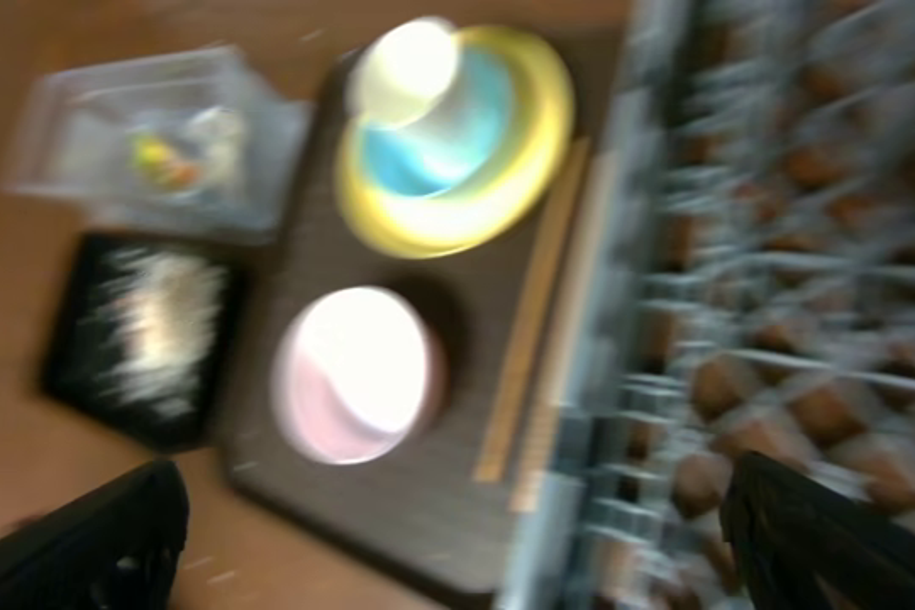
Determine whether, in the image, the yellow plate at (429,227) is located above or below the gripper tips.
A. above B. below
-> A
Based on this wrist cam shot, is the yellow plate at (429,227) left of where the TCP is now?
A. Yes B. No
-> A
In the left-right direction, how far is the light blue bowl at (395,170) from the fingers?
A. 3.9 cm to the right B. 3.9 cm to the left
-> B
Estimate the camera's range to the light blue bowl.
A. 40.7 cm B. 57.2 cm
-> A
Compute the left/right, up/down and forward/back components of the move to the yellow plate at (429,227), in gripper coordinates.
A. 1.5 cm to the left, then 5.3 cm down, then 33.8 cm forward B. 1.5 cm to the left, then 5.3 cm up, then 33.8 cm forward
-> A
